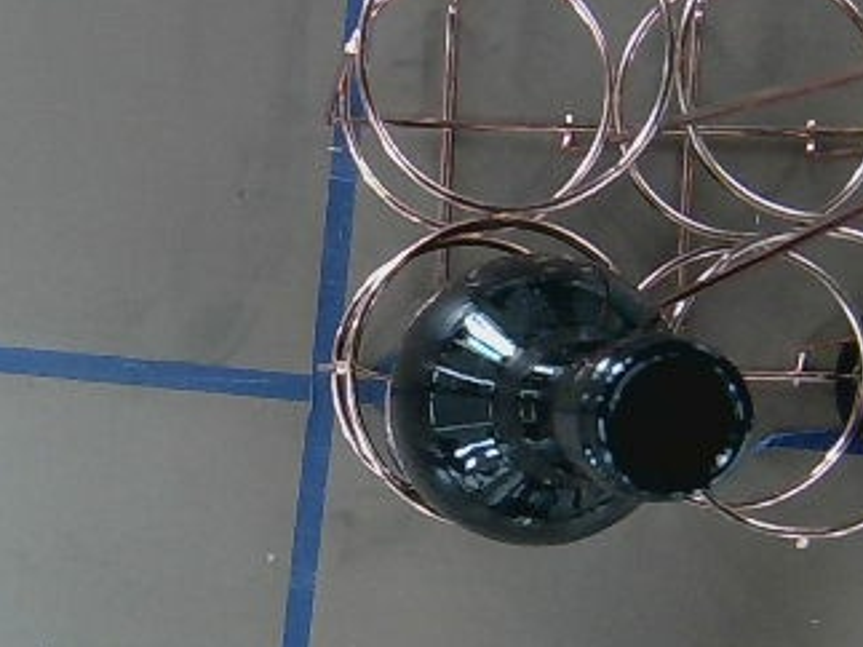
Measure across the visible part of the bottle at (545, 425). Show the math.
True size ≈ 6.8 cm
Endpoints: (468, 525), (645, 298)
Size in pixels = sqrt((645 - 468)^2 + (525 - 298)^2) = 288 px
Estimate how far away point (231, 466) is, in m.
0.460
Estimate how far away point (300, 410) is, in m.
0.458
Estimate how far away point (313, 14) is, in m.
0.444
